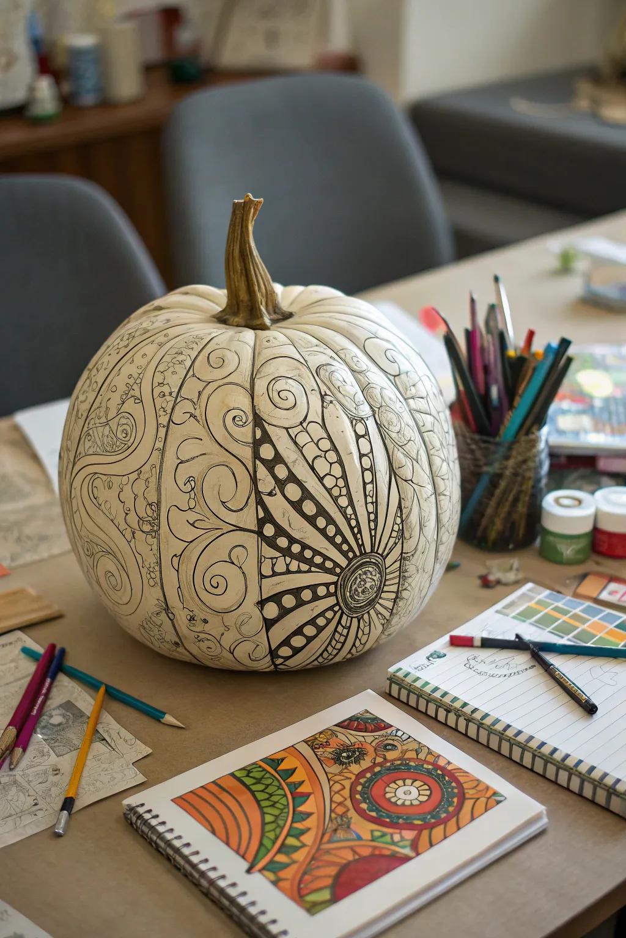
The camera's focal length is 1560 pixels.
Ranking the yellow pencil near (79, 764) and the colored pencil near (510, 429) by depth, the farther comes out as the colored pencil.
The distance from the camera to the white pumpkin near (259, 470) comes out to one hundred three centimetres.
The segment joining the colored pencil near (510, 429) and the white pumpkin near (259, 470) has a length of twenty-nine centimetres.
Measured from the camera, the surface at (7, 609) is one hundred twenty-two centimetres away.
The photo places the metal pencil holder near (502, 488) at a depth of one hundred twenty-five centimetres.
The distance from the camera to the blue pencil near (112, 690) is one hundred eleven centimetres.
